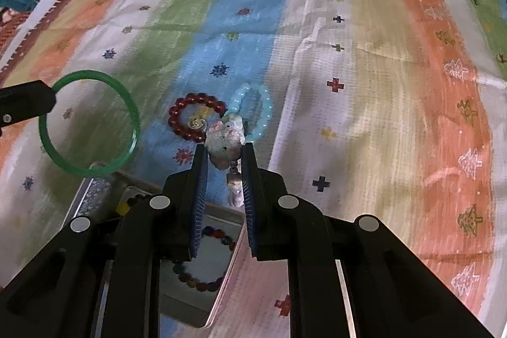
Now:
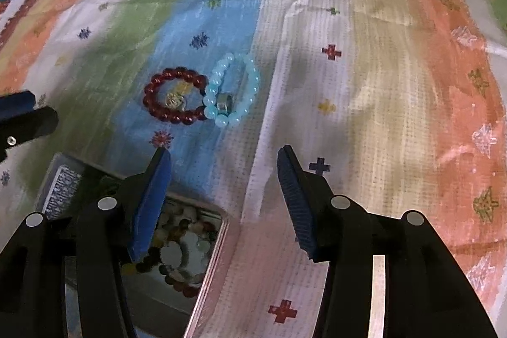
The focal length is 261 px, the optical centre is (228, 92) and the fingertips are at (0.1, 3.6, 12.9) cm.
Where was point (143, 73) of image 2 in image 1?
[167, 96]
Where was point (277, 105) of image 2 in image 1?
[286, 130]
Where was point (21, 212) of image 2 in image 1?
[44, 215]
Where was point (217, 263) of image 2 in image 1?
[235, 262]
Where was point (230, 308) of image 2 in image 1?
[240, 303]
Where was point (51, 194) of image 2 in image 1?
[84, 200]
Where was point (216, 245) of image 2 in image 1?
[236, 247]
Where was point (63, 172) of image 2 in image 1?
[95, 180]
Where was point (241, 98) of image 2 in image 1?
[255, 123]
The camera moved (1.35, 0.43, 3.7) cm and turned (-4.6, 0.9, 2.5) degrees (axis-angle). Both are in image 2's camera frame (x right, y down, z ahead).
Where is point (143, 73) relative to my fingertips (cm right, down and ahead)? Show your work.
In image 1: (167, 96)
Lens distortion: too large to triangulate
Depth by eye ≈ 27.8 cm
Right of the camera ≈ -9.4 cm
Down from the camera ≈ -2.1 cm
Offset = (right, down, depth) − fingertips = (-9.4, -2.1, 27.8) − (0.1, 3.6, 12.9) = (-9.5, -5.7, 14.9) cm
Between the fingers? no
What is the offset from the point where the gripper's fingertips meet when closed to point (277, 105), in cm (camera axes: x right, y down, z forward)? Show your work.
In image 1: (286, 130)
Lens distortion: small
Without the rotation = (286, 130) rotated by (4.6, -0.9, -2.5) degrees = (282, 106)
Parallax in x = 282 − 277 = 5 px, too small to triangulate
Depth by eye ≈ 22.6 cm
Right of the camera = (x − centre x) × depth / focal length = (277 − 228) × 22.6 / 261 = 4.2 cm
Down from the camera = (y − centre y) × depth / focal length = (105 − 92) × 22.6 / 261 = 1.1 cm
Offset = (right, down, depth) − fingertips = (4.2, 1.1, 22.6) − (0.1, 3.6, 12.9) = (4.1, -2.5, 9.7) cm
Between the fingers? no
